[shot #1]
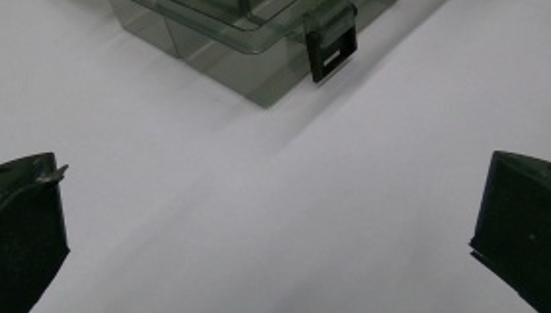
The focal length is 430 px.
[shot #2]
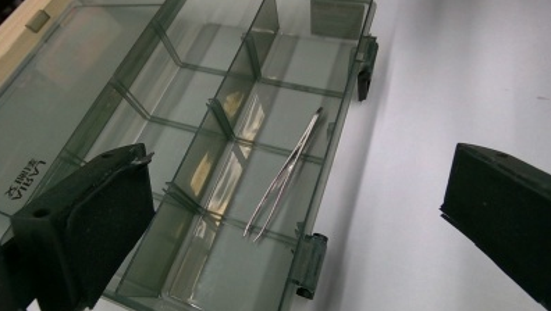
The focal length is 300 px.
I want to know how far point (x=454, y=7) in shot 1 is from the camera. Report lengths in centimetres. 22.0
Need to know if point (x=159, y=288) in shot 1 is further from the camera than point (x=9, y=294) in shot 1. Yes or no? Yes
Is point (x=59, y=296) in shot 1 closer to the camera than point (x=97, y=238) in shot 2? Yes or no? No
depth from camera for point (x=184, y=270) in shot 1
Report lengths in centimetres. 14.5
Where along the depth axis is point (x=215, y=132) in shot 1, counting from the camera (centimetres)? 18.7
